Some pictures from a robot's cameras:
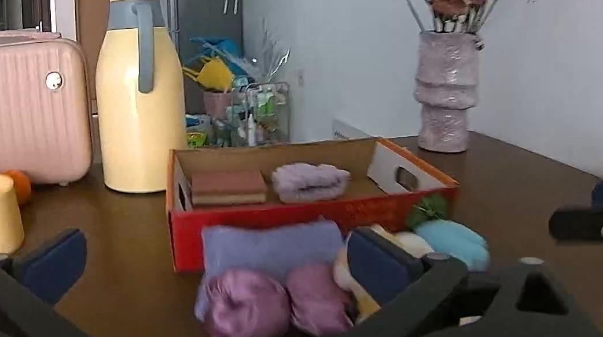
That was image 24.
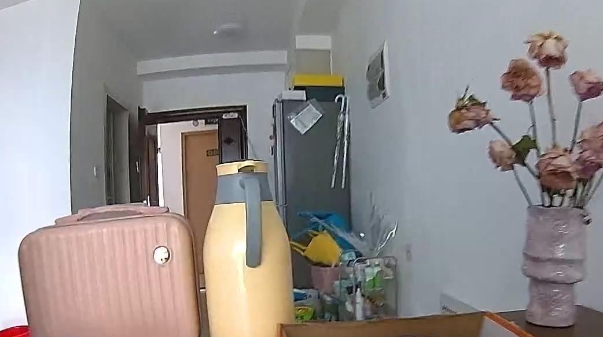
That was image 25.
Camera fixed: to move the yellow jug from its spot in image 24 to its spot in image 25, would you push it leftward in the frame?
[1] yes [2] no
[2] no
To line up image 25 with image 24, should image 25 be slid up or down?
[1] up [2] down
[1] up
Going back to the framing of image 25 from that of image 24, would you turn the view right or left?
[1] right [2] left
[2] left
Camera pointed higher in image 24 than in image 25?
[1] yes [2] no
[2] no
